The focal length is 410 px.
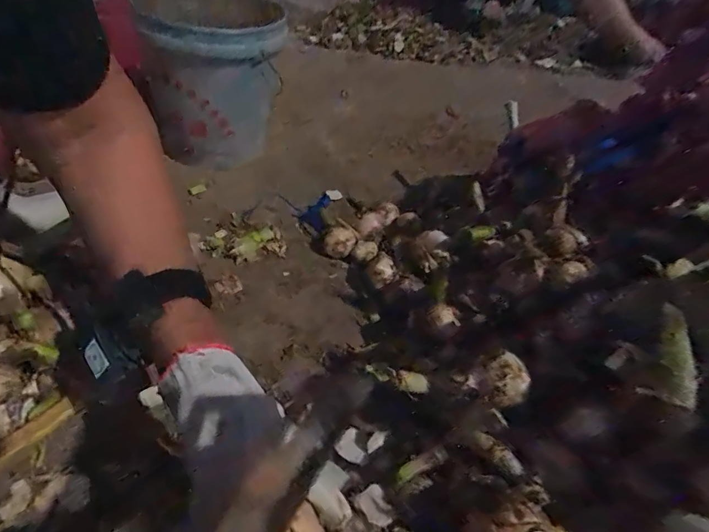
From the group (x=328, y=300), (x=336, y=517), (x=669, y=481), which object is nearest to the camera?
(x=336, y=517)

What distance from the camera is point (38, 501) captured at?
33.4 cm

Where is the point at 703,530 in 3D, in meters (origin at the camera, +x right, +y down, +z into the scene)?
(0.192, 0.146, 0.248)

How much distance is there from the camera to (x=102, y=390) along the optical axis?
386 mm

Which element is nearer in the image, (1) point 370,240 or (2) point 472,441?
(2) point 472,441

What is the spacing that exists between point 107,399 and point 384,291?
36.8cm

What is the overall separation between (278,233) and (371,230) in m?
0.152

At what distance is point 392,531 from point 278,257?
39.8 cm

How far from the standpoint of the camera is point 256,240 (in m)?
0.632

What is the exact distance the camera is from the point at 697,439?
272mm

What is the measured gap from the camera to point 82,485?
349 millimetres

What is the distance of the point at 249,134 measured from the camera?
2.492 ft

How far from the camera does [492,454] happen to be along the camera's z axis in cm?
34.4

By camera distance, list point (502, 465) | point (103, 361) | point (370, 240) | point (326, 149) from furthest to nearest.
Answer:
point (326, 149) > point (370, 240) > point (502, 465) > point (103, 361)

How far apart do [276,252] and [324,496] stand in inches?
17.96

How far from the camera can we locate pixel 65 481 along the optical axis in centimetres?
34.7

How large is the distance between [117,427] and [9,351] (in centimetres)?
12.4

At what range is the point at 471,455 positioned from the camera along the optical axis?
357mm

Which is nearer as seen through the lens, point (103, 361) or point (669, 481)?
point (103, 361)

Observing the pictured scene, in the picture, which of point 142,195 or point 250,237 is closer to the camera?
point 142,195

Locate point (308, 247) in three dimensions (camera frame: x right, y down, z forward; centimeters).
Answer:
(-7.6, -3.0, 66.6)

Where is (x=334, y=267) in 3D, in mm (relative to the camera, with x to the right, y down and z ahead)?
(-33, 2, 640)

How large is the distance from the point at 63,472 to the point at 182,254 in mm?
263
